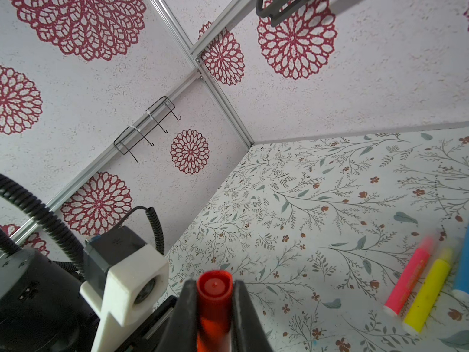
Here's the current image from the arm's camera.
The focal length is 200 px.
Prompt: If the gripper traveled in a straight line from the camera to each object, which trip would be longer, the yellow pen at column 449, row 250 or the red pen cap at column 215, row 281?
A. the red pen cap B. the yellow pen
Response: B

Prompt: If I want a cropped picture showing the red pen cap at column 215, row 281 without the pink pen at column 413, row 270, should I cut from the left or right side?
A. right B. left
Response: A

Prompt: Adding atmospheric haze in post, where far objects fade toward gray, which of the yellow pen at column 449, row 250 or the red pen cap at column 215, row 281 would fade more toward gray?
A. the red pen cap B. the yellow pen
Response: B

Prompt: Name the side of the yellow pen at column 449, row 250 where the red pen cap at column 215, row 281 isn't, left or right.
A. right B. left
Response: A

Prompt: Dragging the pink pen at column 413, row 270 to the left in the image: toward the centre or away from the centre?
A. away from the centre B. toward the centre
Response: B

